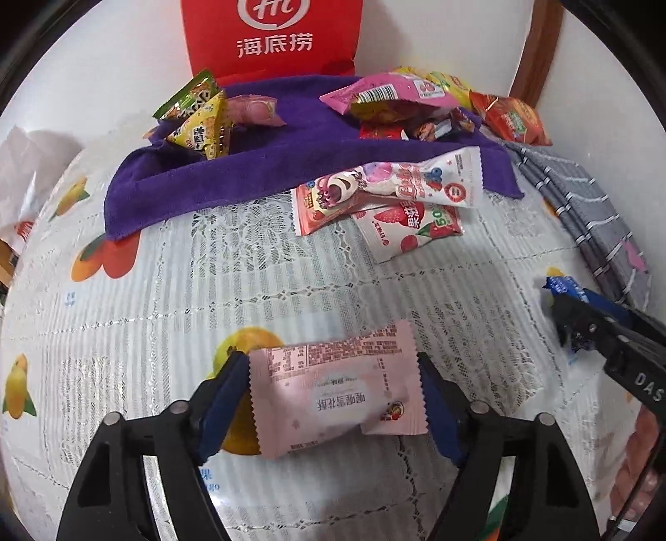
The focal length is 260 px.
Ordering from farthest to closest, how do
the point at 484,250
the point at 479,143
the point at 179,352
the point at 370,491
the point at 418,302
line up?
the point at 479,143
the point at 484,250
the point at 418,302
the point at 179,352
the point at 370,491

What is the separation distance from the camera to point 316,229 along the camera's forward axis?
6.32 inches

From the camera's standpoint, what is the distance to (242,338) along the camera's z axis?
12.4 cm

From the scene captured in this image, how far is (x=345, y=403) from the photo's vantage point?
97 millimetres

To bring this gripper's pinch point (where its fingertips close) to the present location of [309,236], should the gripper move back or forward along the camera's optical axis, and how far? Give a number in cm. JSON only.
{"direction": "forward", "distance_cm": 2.8}

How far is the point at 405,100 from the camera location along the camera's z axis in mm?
168

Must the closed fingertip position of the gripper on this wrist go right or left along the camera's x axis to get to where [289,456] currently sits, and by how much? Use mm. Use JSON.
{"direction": "left", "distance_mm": 18}

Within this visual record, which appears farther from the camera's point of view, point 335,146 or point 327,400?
point 335,146

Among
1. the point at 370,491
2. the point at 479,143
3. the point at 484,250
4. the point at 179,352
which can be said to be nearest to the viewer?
the point at 370,491

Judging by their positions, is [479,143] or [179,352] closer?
[179,352]

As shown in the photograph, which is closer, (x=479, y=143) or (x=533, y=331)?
(x=533, y=331)

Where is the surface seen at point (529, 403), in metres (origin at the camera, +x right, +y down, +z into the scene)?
(0.120, 0.069, 0.107)

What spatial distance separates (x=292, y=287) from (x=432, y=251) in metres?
0.10

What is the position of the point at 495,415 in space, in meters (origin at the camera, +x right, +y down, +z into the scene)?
(0.053, 0.041, 0.062)

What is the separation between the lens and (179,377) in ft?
0.36

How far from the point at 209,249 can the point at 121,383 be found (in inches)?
3.96

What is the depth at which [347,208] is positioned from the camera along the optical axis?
15.1cm

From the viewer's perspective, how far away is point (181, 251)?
146mm

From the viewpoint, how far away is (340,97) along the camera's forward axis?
210 millimetres

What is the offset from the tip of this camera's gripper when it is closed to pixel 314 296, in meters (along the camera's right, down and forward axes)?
(-0.008, -0.031, 0.008)

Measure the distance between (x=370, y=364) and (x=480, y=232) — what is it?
0.14 metres

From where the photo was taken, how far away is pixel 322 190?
149 mm

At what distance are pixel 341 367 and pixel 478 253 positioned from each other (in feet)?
0.44

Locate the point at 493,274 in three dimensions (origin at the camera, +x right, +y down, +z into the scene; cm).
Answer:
(11.6, -1.0, 15.4)

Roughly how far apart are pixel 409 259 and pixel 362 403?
0.10 meters

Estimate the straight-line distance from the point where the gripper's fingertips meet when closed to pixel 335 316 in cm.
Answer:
2.1

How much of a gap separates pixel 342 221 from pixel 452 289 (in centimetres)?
8.3
